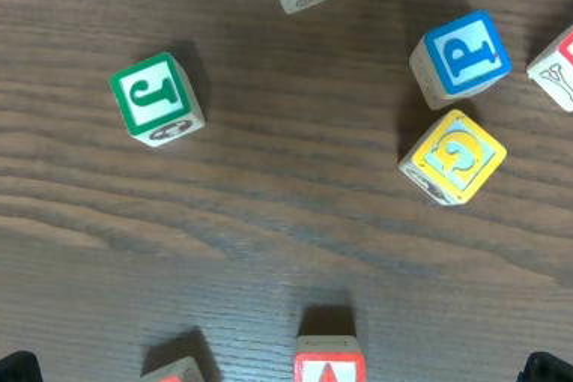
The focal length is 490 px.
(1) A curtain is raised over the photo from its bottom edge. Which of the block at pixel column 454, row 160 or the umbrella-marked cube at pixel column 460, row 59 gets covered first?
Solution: The block
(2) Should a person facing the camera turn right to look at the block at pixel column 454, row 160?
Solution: No
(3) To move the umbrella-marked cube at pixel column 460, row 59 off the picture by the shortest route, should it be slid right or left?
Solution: Right
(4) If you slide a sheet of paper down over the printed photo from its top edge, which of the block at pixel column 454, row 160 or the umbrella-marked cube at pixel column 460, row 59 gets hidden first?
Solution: The umbrella-marked cube
